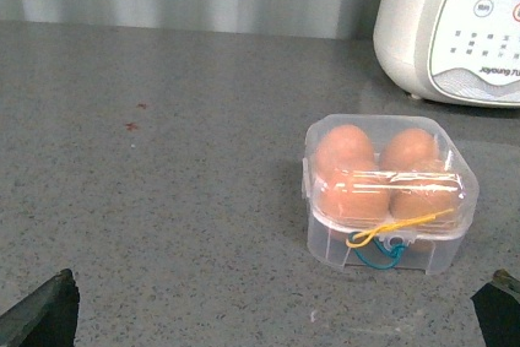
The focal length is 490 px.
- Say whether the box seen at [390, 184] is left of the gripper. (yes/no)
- no
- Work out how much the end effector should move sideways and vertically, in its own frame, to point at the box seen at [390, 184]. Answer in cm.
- 8 centimeters to the right, then 7 centimeters down
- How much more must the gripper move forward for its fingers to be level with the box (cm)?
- 17 centimeters
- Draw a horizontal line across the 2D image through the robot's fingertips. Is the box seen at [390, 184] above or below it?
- above
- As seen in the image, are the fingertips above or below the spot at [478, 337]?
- above
